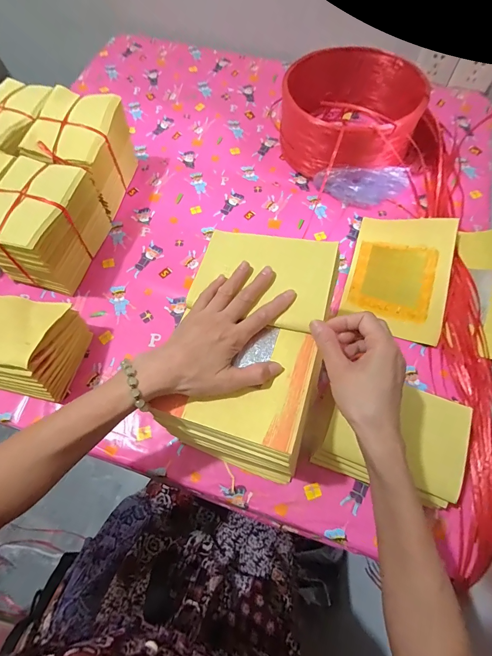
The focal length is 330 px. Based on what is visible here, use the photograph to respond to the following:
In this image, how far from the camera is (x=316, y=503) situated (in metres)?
0.435

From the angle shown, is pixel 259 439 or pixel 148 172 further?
pixel 148 172

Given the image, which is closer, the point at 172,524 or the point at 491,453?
the point at 491,453

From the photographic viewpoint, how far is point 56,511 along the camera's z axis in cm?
108.4

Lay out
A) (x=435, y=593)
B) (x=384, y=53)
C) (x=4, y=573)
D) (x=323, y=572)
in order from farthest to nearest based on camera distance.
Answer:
(x=4, y=573), (x=323, y=572), (x=384, y=53), (x=435, y=593)

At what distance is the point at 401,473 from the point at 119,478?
1097mm

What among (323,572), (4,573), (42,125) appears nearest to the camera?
(42,125)

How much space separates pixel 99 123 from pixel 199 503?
703 millimetres

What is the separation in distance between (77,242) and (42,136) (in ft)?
0.580

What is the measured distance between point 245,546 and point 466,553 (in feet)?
1.045

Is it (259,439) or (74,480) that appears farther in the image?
(74,480)

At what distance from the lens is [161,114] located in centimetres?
76.4

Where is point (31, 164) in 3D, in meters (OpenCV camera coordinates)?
(-0.351, -0.267, 0.536)

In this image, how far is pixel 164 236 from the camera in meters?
0.623

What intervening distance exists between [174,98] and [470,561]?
1.023 meters

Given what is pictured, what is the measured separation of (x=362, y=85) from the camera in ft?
2.256

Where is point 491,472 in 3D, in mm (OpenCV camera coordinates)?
(317, 186, 423)

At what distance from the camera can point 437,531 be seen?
42.3 cm

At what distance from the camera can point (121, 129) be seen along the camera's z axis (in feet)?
1.968

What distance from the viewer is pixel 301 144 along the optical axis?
658mm

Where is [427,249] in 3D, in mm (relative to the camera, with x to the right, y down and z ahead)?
(318, -138, 576)

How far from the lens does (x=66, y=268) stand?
1.761ft

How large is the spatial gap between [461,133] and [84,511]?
4.852 ft
